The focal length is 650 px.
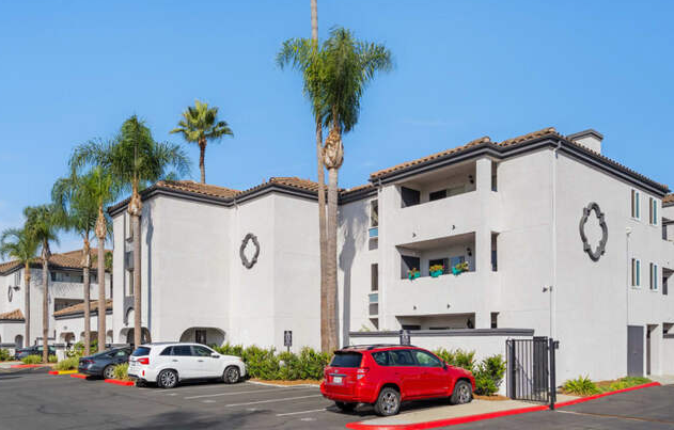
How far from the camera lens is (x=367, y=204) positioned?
1185 inches

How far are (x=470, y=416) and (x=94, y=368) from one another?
60.8 ft

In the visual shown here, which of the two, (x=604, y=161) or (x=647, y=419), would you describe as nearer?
(x=647, y=419)

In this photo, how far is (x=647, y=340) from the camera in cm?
2828

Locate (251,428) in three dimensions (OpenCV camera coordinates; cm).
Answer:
(-193, 483, 1461)

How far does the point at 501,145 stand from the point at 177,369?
48.2 feet

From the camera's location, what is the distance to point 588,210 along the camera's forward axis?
2412cm

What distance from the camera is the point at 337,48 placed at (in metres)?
25.0

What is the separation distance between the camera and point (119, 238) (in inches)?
1376

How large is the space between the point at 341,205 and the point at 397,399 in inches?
647

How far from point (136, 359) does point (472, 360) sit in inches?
477

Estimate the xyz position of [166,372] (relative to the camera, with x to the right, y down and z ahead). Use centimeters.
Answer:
(-623, 576, 2351)

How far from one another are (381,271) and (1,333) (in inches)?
1810

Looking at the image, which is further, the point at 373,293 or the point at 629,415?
the point at 373,293

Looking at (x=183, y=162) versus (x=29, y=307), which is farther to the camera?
(x=29, y=307)

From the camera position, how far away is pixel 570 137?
28.2 m

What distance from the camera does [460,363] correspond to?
1990cm

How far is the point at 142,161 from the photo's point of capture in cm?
3066

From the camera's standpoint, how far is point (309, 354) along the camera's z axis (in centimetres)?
2559

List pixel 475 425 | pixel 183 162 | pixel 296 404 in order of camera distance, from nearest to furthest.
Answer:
pixel 475 425, pixel 296 404, pixel 183 162

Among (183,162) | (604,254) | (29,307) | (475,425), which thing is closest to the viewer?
(475,425)

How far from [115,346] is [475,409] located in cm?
2181

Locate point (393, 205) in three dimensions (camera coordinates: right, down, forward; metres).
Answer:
(2.43, -0.41, 27.80)
